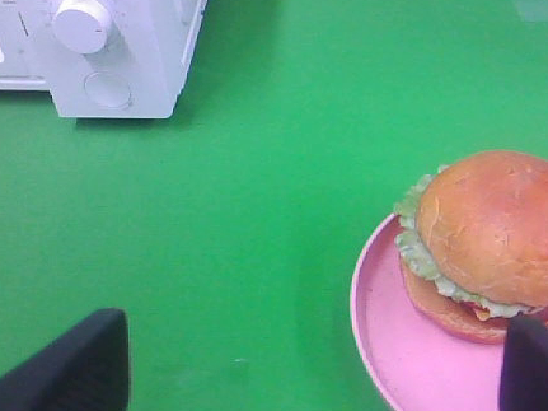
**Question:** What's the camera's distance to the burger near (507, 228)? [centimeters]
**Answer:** Approximately 33cm.

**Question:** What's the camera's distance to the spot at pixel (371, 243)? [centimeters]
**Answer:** Approximately 41cm.

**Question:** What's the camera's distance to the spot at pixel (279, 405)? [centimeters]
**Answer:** Approximately 37cm.

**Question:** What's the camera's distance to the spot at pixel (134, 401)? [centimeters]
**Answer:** Approximately 38cm.

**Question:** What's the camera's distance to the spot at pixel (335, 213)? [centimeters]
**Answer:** Approximately 46cm.

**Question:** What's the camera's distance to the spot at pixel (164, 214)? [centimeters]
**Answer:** Approximately 47cm.

